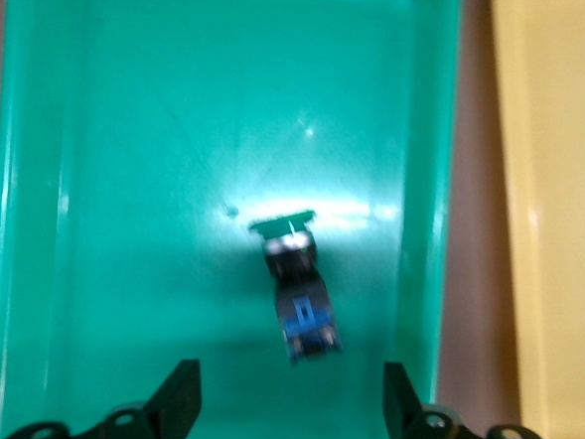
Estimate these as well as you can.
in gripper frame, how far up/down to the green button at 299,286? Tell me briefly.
You'd move 2.8 cm up.
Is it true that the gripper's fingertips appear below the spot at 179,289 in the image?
Yes.
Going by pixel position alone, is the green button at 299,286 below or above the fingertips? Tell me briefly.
In the picture, the green button at 299,286 is above the fingertips.
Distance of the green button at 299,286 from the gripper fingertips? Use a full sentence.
The green button at 299,286 sits 5.5 cm from the gripper's fingertips.
